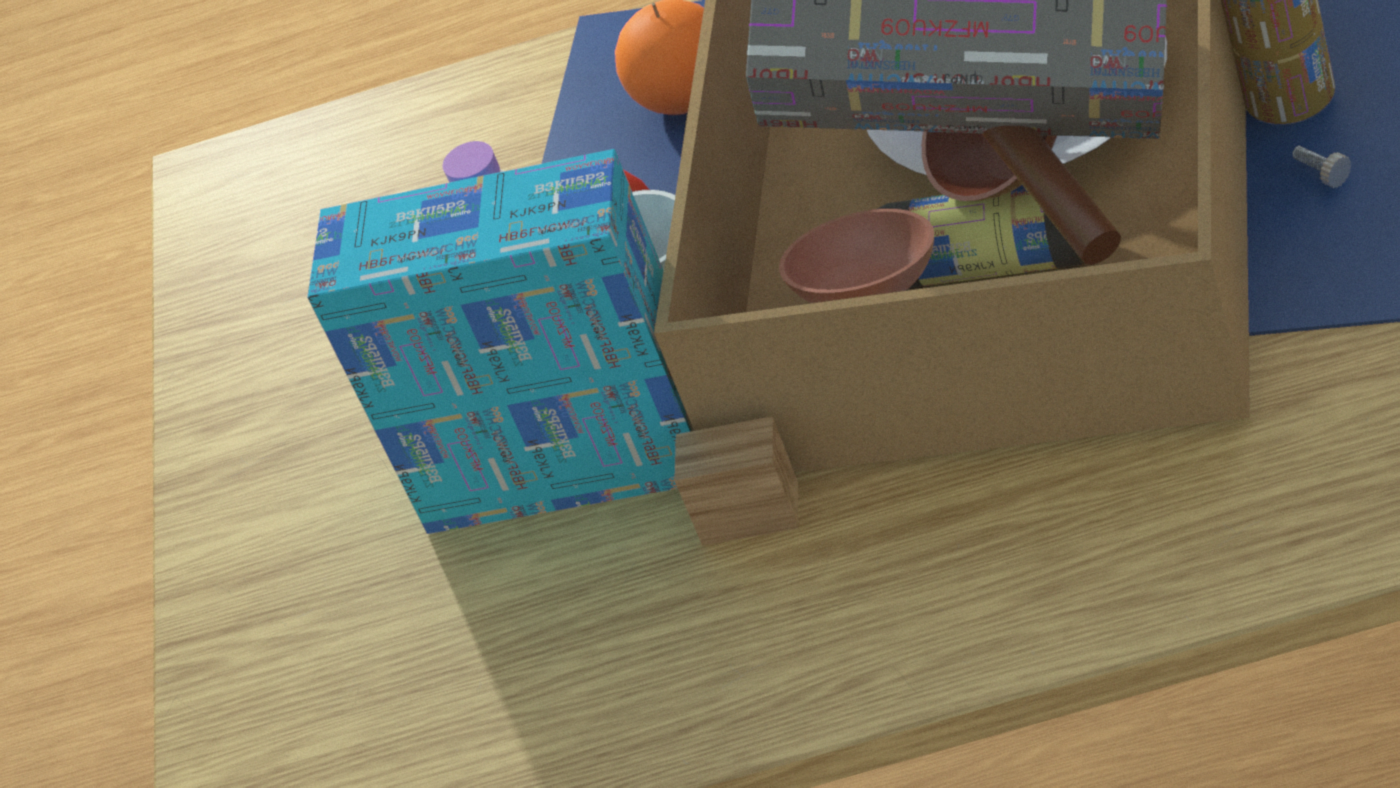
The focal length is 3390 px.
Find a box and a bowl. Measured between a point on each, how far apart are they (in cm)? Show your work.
Box: at (504, 339), depth ≈ 182.9 cm
Bowl: at (858, 255), depth ≈ 192.2 cm
Offset in the image plane ≈ 20.1 cm
Depth offset = 192.2 - 182.9 = 9.3 cm
Distance = √(offset in the image plane² + depth offset²) = √(20.1² + 9.3²) = 22.1 cm
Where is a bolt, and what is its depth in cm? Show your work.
Pixel: (1328, 167)
Edges: (1293, 152), (1347, 175)
Span in the image = √((1347 - 1293)² + (175 - 152)²) = 59 px
Physical span ≈ 3.5 cm
Distance = focal length · physical span / span in the image = 3390 · 3.5 / 59 = 201.1 cm
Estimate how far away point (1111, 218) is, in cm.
195.6
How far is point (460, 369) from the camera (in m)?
1.846
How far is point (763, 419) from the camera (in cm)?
185.1
